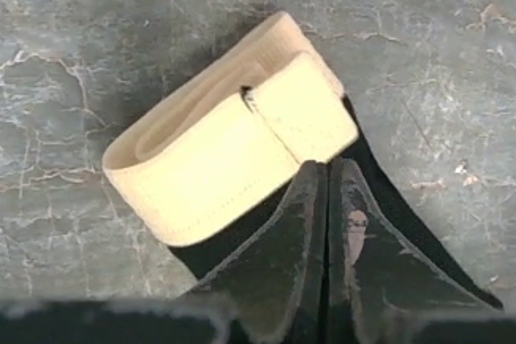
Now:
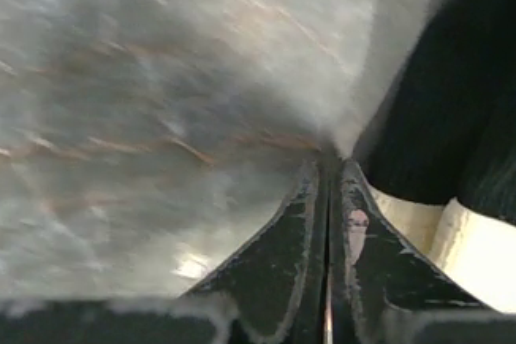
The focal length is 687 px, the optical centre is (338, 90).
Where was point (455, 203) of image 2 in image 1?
hidden
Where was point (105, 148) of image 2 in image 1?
hidden
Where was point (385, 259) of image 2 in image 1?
on the gripper
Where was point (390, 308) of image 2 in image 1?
on the gripper
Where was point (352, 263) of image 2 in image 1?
on the gripper
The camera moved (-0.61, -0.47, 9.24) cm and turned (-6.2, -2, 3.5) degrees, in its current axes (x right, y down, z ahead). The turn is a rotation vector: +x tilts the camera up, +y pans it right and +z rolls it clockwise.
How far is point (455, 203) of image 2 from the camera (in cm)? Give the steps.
Same point in image 1: hidden, so can't triangulate
Depth ~ 16.4 cm
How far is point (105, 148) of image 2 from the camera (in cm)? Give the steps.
Same point in image 1: hidden, so can't triangulate
Depth ~ 13.2 cm
